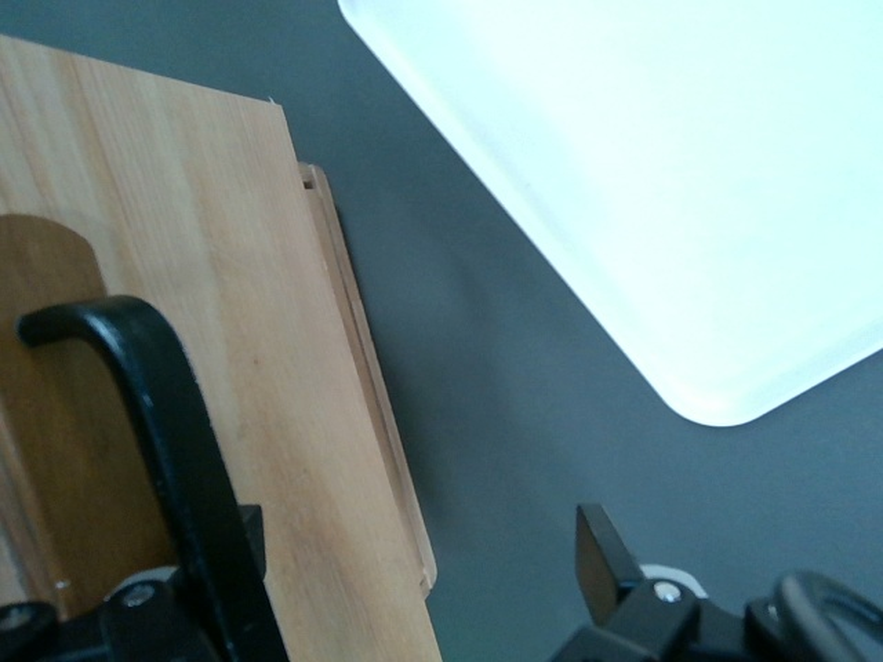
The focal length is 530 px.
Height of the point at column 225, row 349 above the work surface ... 218 mm
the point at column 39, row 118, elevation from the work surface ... 249 mm
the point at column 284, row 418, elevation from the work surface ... 204 mm
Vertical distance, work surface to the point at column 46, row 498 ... 277 mm
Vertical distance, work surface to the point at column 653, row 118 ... 0 mm
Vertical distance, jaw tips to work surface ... 211 mm
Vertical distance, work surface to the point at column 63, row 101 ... 241 mm
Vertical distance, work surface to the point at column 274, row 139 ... 165 mm
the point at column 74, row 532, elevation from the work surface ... 275 mm
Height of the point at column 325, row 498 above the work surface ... 197 mm
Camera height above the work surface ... 330 mm
